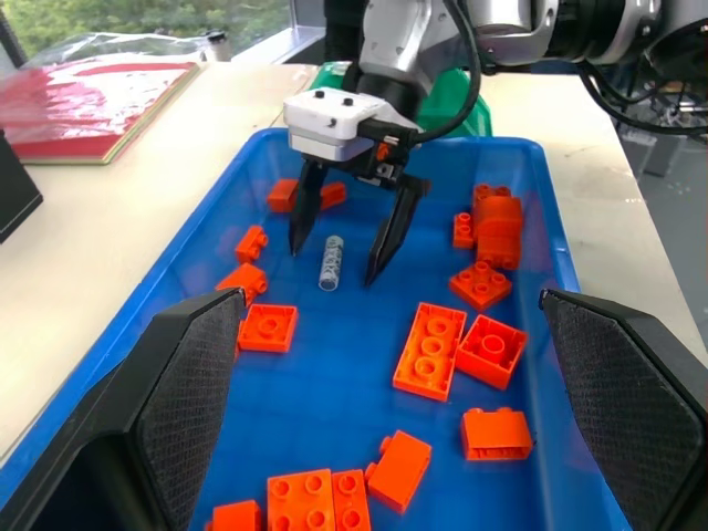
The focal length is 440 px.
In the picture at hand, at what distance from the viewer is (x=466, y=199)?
14.52 inches

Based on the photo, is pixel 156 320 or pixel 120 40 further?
pixel 120 40

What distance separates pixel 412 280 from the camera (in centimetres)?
30.8

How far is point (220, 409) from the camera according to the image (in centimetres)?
8.4

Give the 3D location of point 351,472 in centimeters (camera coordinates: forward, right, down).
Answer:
(20.4, -0.2, 9.5)

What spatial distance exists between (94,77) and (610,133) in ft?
2.32

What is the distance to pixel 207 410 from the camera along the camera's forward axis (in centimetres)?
7.8

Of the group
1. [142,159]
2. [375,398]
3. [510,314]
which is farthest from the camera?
[142,159]

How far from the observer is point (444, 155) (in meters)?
0.35

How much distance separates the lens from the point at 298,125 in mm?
239

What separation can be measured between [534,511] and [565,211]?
0.26 meters

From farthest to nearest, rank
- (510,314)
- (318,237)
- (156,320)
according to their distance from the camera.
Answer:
(318,237)
(510,314)
(156,320)

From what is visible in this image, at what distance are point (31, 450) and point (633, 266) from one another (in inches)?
14.77

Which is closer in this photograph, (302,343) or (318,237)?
(302,343)

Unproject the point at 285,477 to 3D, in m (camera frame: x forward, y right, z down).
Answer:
(0.205, -0.032, 0.098)

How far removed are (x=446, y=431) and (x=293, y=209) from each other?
18.5 centimetres

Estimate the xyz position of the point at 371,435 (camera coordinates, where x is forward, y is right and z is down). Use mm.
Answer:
(228, 9, 86)

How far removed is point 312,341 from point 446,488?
11.4 cm

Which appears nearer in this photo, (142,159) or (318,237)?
(318,237)

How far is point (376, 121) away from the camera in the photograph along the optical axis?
0.786 feet

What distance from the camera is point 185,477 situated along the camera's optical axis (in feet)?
0.22

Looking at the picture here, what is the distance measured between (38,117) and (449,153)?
52.0 cm

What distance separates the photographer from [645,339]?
0.07 metres
